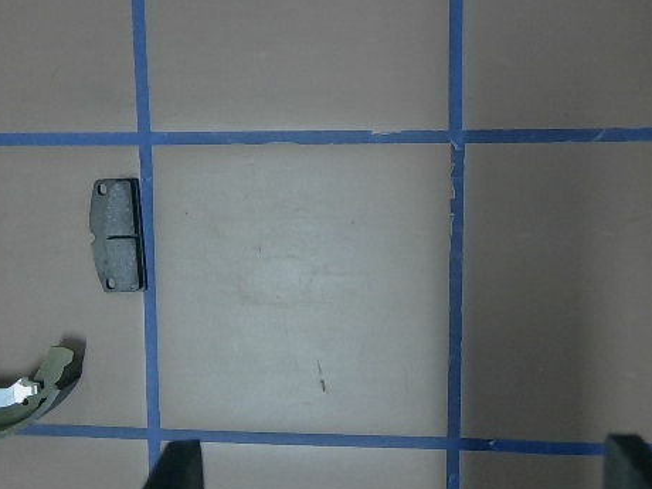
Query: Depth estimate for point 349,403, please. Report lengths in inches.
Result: about 20.6 in
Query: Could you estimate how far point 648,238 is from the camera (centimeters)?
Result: about 47.9 cm
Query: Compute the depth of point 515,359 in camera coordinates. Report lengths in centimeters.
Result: about 50.3 cm
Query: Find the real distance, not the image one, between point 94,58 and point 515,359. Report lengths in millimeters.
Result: about 397 mm
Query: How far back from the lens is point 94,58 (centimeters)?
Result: about 50.6 cm
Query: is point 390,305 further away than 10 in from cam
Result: yes
